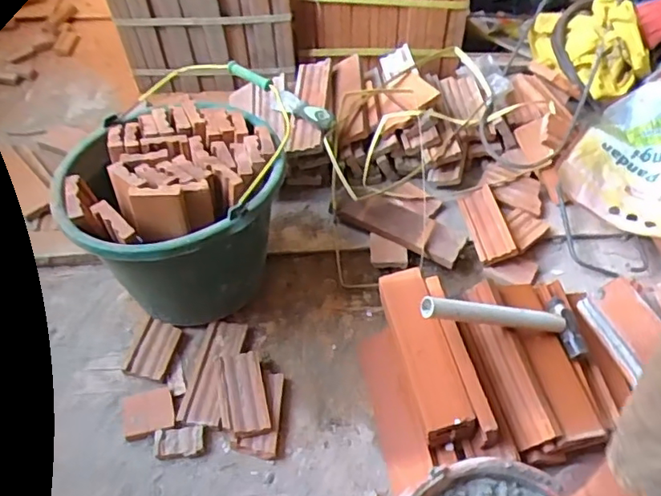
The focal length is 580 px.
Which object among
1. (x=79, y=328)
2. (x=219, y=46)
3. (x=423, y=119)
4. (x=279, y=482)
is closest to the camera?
(x=279, y=482)

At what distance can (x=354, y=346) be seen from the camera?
2.866 ft

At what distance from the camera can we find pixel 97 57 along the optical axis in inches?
50.62

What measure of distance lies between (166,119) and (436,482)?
1.913 ft

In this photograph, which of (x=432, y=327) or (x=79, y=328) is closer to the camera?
(x=432, y=327)

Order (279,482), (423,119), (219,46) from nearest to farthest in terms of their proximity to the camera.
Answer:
(279,482), (423,119), (219,46)

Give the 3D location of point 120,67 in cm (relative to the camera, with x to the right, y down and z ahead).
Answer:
(-44.4, -38.2, 122.8)

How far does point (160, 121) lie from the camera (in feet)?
2.665

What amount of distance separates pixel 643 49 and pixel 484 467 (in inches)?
33.79

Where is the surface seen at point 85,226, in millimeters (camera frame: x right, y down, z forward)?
(-295, -26, 697)

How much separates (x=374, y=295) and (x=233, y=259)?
0.257 metres

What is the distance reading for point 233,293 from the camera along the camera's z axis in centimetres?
81.8

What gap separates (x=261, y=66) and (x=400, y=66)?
280mm

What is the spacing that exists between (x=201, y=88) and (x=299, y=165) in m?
0.325

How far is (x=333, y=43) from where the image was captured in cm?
118.9

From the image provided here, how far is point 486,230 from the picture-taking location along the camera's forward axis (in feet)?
3.114

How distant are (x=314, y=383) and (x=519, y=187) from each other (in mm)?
508

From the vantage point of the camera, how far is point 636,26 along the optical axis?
107.7cm

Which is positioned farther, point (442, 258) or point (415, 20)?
point (415, 20)

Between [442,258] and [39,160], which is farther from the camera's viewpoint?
[39,160]

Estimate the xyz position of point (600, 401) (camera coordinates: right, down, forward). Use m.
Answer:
(0.362, 0.206, 0.778)

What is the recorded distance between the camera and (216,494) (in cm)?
74.4

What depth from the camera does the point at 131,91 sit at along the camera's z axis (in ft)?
3.904
